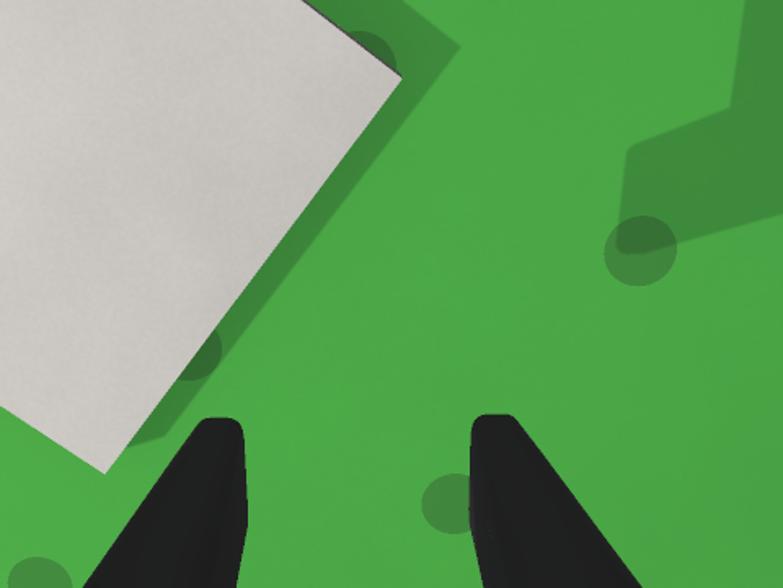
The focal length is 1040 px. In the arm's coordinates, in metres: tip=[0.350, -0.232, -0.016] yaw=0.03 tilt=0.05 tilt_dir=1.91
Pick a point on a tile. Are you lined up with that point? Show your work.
Tile: pixel (77, 183)
Spot straight below the gripper: (360, 327)
Error right in the image ≈ -0.043 m
Error up in the image ≈ 0.026 m
Image right, in the arm's axes = (cos(yaw), sin(yaw)) = (cos(0.03), sin(0.03)) = (1.000, 0.030)
Image up, in the arm's axes = (-sin(yaw), cos(yaw)) = (-0.030, 1.000)
Move = error right × image right + error up × image up = -0.043 × (1.000, 0.030) + 0.026 × (-0.030, 1.000) = (-0.044, 0.025) m
New position = tip + move = (0.350, -0.232) + (-0.044, 0.025) = (0.306, -0.207) m
Distance to move = √((-0.044)² + 0.025²) = 0.051 m
Lined up (within 0.02 m)? 0.051 ≥ 0.02, so no
